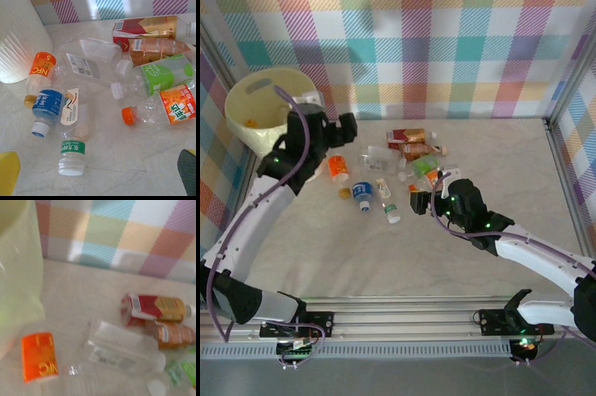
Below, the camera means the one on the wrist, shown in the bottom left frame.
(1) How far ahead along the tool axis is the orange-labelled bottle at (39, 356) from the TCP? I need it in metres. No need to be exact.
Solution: 0.19 metres
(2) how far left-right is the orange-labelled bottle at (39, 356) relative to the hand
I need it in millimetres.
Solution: left by 101 millimetres
